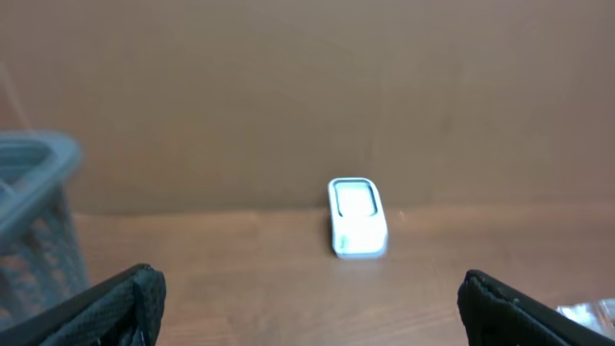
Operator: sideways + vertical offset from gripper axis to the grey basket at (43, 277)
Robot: Left 21.2 centimeters; down 11.1 centimeters.
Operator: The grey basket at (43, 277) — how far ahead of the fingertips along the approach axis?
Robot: Approximately 11.5 centimeters.
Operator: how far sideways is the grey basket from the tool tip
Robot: Left 21.2 centimeters.
